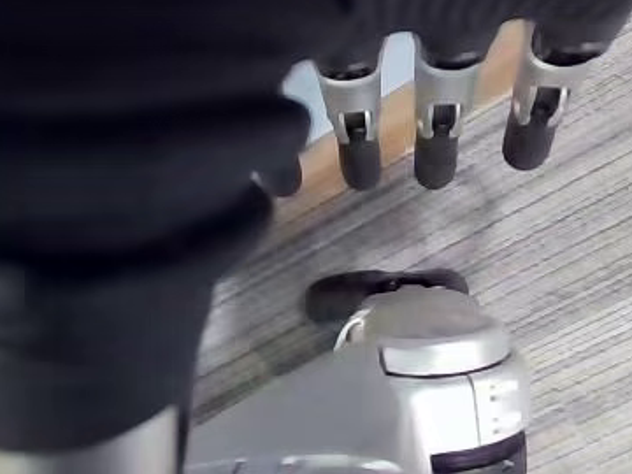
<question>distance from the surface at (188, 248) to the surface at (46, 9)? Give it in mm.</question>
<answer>29</answer>
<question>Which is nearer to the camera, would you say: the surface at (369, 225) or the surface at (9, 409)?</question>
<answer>surface at (9, 409)</answer>
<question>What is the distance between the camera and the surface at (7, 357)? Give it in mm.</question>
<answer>63</answer>
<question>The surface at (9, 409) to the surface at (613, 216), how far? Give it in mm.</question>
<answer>584</answer>
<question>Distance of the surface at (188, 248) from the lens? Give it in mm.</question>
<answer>68</answer>
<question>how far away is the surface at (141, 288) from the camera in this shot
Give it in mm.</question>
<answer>66</answer>
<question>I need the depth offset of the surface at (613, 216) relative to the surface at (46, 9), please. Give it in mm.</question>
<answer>496</answer>
